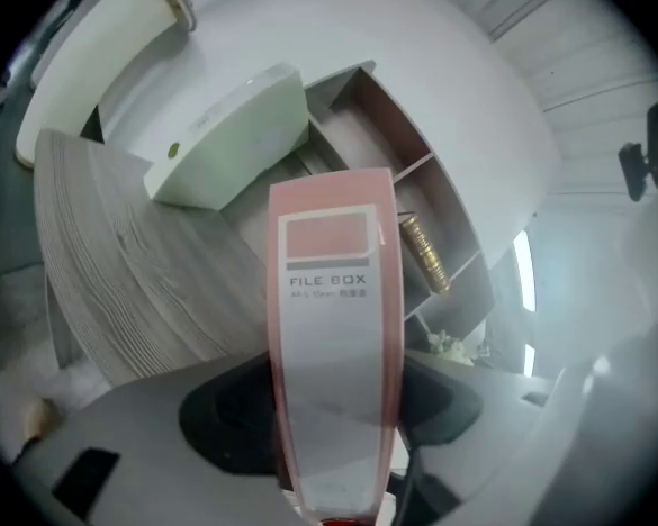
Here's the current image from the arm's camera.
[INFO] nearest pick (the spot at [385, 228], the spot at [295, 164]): the spot at [385, 228]
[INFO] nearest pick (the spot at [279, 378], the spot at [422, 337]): the spot at [279, 378]
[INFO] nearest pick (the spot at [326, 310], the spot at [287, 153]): the spot at [326, 310]
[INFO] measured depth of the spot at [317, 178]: 9.8 cm
